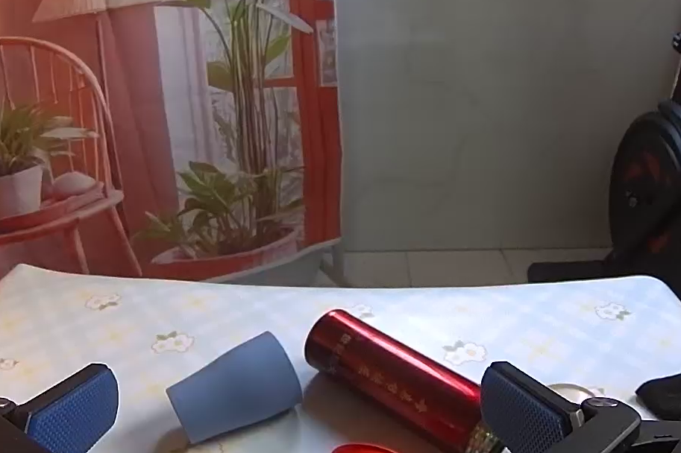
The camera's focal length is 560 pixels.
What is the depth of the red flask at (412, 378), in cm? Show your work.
Actual span ≈ 5.7 cm
Opposite edges: (389, 413), (426, 357)
Span in pixels = √((426 - 389)² + (413 - 357)²) = 67 px
Depth = focal length × actual span / span in pixels = 560 × 5.7 / 67 = 47.6 cm
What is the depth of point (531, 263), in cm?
161.1
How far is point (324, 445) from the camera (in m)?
0.456
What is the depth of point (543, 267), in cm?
153.8
